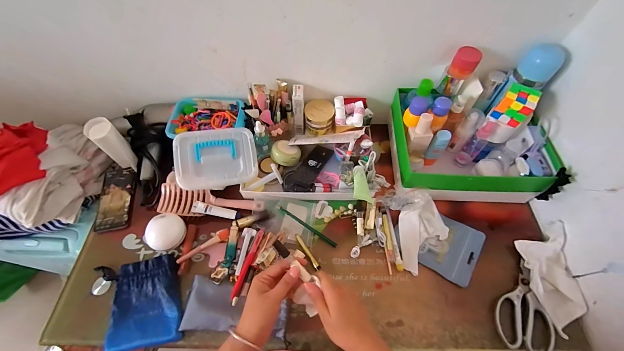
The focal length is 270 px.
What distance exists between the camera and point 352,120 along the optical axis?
62.6 cm

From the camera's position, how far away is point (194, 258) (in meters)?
0.56

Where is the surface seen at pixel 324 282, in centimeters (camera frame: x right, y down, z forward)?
(1.9, 16.3, 40.5)

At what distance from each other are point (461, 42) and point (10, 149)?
933 mm

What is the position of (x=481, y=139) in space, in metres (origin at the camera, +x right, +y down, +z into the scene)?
(0.364, -0.077, 0.569)

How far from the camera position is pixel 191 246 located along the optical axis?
0.55m

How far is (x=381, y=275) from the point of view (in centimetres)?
53.2

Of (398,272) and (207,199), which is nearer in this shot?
(398,272)

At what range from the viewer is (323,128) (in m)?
0.65

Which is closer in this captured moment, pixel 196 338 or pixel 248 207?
pixel 196 338

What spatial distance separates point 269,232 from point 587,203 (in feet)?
1.92

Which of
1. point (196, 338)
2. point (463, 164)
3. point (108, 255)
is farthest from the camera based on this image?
point (463, 164)

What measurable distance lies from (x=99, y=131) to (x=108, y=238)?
22.7cm

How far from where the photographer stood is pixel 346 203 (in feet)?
1.98

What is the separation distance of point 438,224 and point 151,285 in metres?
0.59

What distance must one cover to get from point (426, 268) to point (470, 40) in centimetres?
46.7

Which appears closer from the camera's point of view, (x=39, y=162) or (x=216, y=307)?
(x=216, y=307)

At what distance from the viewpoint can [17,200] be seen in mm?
532

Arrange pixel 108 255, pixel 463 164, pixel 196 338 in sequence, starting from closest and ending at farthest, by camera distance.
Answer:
pixel 196 338 → pixel 108 255 → pixel 463 164

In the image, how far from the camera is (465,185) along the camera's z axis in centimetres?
53.0

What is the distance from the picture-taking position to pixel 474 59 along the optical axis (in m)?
0.51

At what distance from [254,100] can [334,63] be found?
0.675 ft

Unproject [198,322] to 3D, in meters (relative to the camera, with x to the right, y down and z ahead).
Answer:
(-0.206, 0.267, 0.483)
